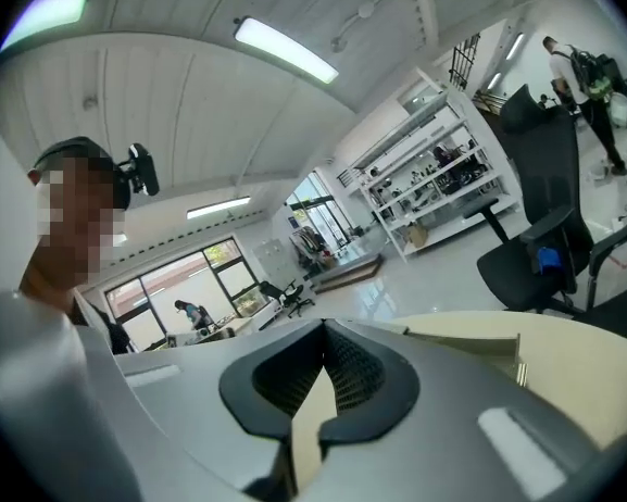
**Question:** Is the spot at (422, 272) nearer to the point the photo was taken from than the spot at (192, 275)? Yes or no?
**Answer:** Yes.

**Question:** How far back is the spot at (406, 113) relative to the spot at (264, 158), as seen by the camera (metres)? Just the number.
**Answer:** 2.8

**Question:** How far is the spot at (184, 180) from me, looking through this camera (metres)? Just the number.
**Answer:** 2.0

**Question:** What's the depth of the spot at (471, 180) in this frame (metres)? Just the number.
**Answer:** 1.7

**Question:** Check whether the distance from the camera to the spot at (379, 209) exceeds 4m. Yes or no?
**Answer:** No.

